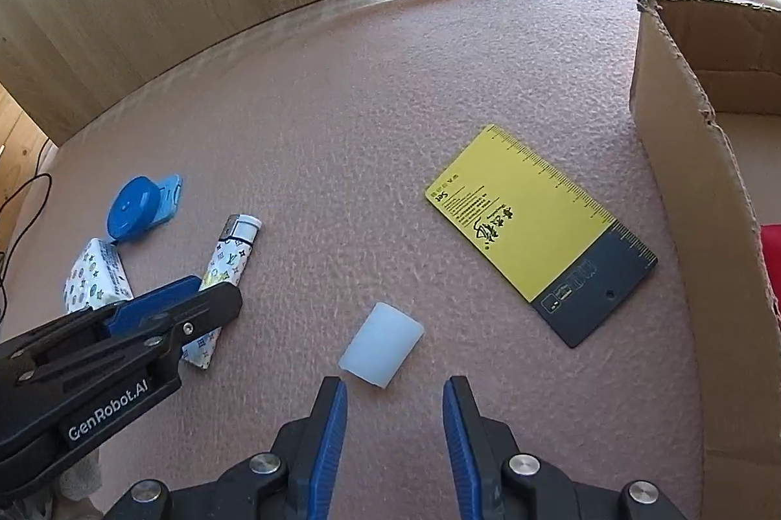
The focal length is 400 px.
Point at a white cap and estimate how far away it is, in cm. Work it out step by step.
Position in the image: (389, 334)
Edges: (360, 377), (403, 313)
Size in pixels = √((403 − 360)² + (377 − 313)²) = 77 px
Real size ≈ 2.9 cm
Depth = focal length × real size / size in pixels = 400 × 2.9 / 77 = 15.1 cm
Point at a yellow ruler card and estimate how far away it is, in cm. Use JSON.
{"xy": [573, 261], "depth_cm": 14.1}
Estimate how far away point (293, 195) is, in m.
0.201
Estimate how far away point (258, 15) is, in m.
0.293
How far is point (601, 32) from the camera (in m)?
0.172
